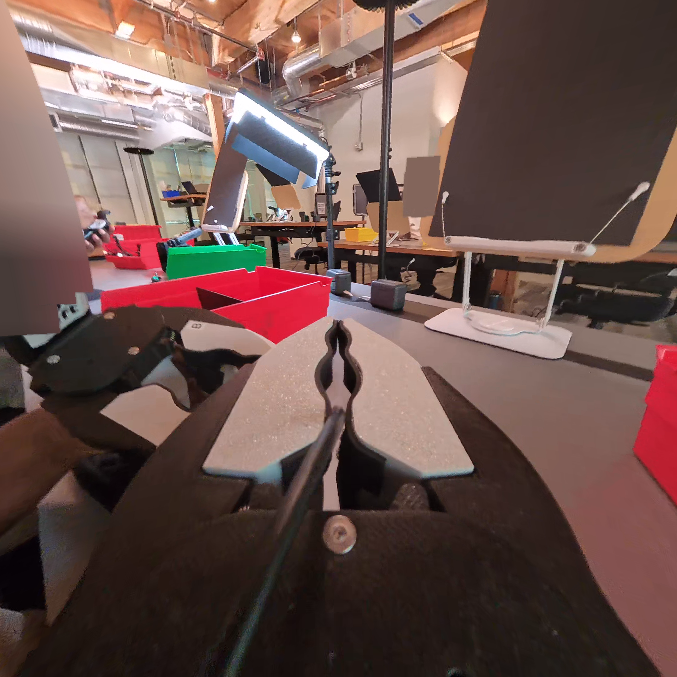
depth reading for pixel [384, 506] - 215 millimeters.
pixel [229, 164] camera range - 1146 millimeters.
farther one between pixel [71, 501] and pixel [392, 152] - Pixel [392, 152].
